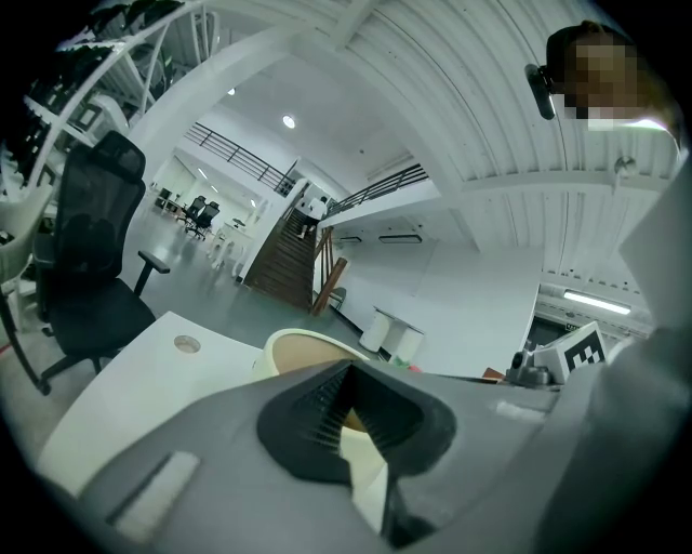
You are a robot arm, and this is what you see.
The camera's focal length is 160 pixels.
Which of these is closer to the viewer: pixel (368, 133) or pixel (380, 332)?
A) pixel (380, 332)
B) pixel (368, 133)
A)
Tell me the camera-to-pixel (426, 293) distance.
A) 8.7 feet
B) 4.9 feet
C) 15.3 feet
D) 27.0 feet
A)
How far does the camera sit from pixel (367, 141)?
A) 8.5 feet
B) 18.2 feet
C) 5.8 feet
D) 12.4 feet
D)
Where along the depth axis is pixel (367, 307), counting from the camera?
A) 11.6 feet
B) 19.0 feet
A)
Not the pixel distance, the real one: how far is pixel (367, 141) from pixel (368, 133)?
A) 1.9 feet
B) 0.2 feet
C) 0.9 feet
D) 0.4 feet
C)
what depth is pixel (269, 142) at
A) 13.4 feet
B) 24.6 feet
A)
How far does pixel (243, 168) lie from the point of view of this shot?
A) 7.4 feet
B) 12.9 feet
B)
